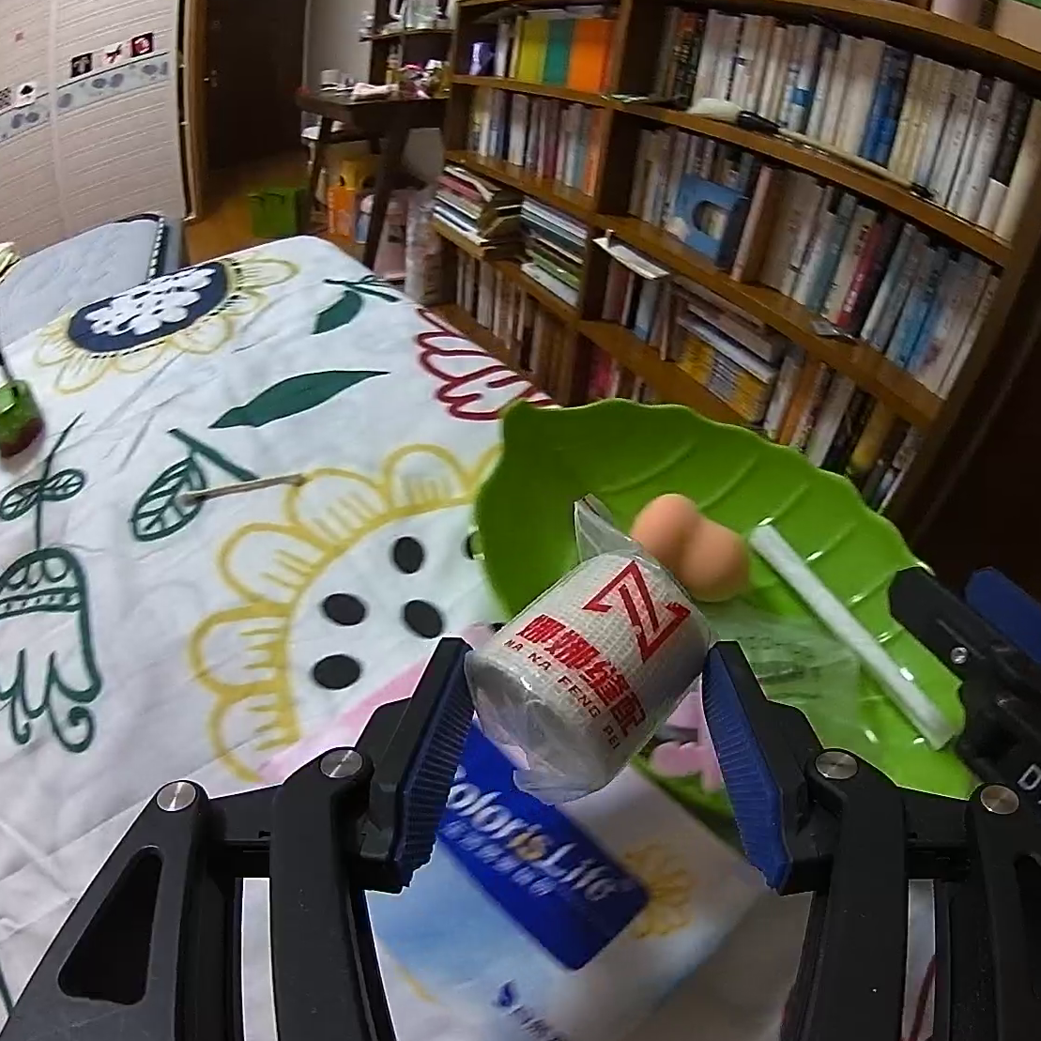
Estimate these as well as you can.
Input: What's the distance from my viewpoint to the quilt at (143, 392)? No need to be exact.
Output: 29 centimeters
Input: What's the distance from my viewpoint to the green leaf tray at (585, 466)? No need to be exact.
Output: 27 centimeters
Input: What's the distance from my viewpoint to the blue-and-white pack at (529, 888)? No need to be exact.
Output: 12 centimeters
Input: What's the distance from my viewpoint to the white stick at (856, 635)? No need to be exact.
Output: 22 centimeters
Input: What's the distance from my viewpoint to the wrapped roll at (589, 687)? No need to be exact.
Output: 10 centimeters
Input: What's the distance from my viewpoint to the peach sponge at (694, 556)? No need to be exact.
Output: 23 centimeters
